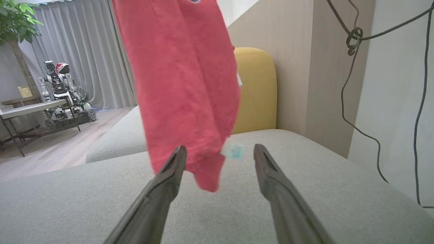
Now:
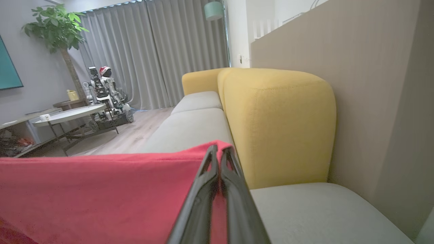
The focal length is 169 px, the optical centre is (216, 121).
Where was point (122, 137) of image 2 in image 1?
[85, 133]
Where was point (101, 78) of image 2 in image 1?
[59, 74]
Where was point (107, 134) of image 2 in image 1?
[68, 132]
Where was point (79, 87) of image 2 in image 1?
[32, 84]
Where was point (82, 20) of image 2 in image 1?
[35, 12]
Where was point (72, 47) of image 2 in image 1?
[24, 40]
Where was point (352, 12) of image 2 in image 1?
[281, 1]
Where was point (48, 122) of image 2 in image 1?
[1, 117]
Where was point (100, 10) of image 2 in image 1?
[56, 4]
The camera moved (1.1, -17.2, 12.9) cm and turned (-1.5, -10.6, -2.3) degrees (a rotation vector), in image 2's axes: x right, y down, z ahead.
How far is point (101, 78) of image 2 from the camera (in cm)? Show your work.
Match in image 1: (59, 74)
Lens distortion: too large to triangulate
Depth by eye ≈ 257.0 cm
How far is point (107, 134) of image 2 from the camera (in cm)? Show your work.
Match in image 1: (68, 132)
Lens distortion: too large to triangulate
Depth by eye ≈ 246.1 cm
